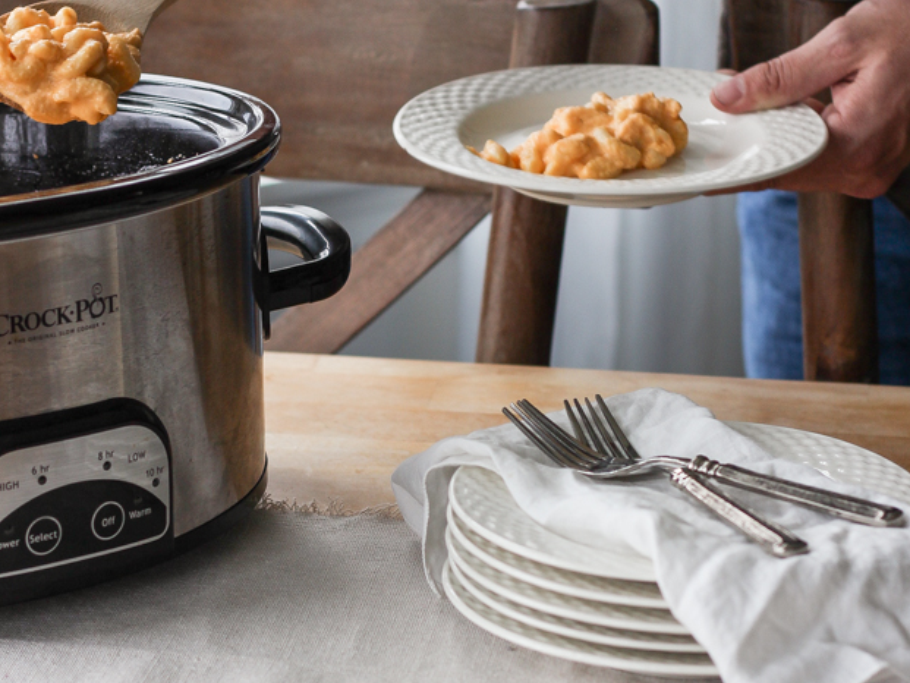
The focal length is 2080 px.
<question>What's the biggest dimension of the silver fork near [705, 468]? [cm]</question>
<answer>18.0 cm</answer>
<question>Could you tell me how far apart the silver fork near [705, 468] and the white plate near [626, 565] really are? [cm]</question>
<answer>8.5 cm</answer>
<question>What distance separates the white plate near [626, 565] from the camera? [cm]</question>
<answer>89.8 cm</answer>
<question>What is the true length of the white plate near [626, 565], not its size in pixels? [cm]</question>
<answer>20.2 cm</answer>
